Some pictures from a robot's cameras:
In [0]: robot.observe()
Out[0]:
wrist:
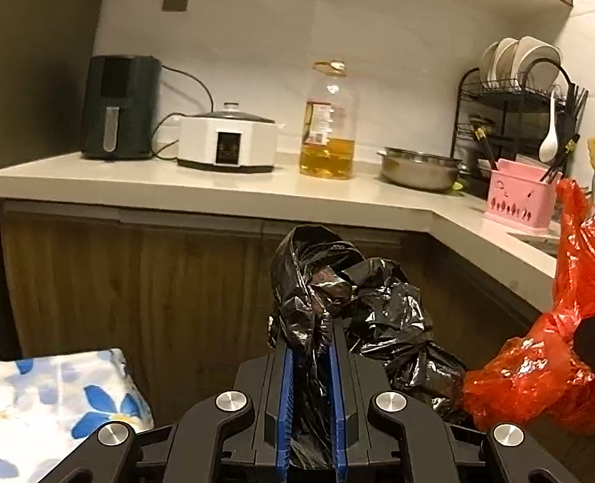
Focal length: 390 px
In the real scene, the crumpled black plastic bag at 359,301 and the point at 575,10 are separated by 1.40 metres, point to point.
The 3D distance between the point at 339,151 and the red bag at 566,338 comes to 0.97 metres.
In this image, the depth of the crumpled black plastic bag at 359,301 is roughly 0.13 metres.
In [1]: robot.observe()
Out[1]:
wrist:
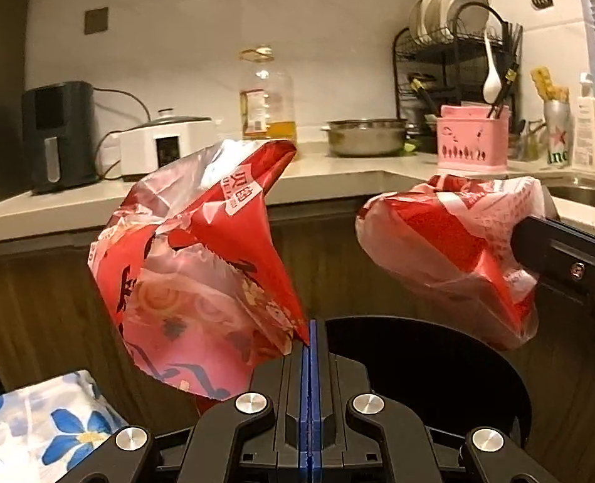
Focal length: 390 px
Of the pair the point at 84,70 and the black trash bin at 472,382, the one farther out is the point at 84,70.
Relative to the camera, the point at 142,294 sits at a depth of 0.12 metres.
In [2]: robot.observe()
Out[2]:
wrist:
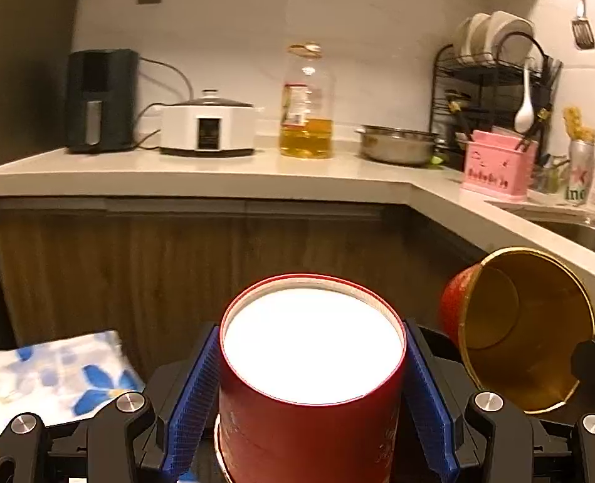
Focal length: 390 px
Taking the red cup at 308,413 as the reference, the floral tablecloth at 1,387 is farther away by 0.23 metres.
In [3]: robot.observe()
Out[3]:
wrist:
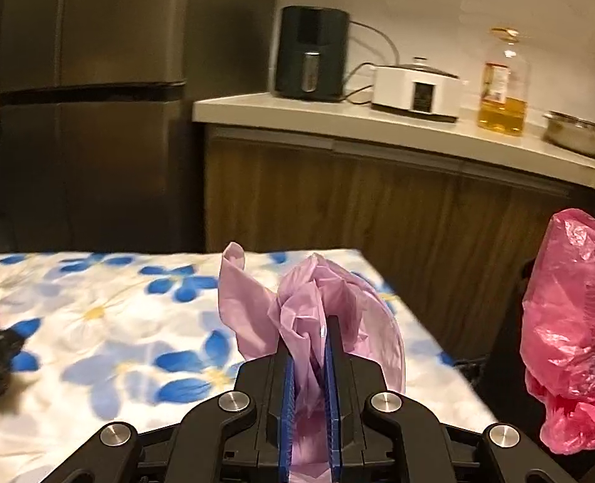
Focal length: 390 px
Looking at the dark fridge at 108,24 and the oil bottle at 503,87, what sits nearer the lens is the dark fridge.
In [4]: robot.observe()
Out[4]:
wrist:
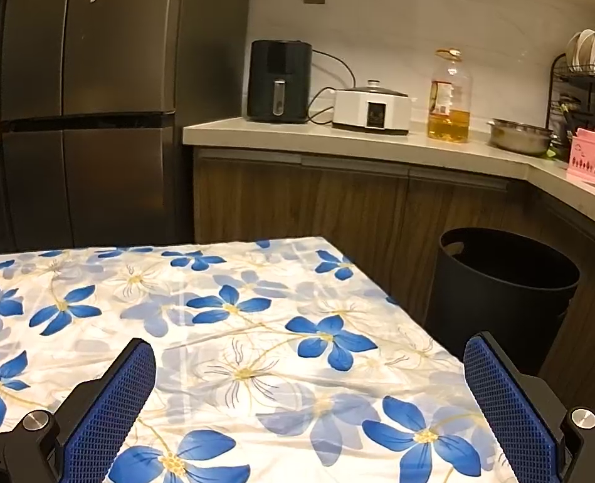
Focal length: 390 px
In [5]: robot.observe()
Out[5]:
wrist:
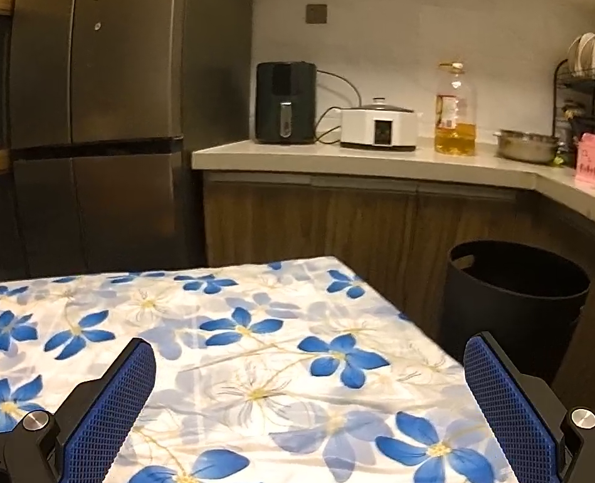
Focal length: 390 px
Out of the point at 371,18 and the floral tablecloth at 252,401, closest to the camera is the floral tablecloth at 252,401.
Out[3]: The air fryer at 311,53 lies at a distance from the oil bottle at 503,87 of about 0.59 metres.
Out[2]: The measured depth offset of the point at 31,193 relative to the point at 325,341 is 0.57 metres.
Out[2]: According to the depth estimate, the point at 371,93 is 1.28 metres from the camera.
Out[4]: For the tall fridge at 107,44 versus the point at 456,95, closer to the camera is the tall fridge at 107,44.
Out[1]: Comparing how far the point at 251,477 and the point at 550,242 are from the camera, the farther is the point at 550,242.
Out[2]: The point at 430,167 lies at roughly 1.21 metres from the camera.
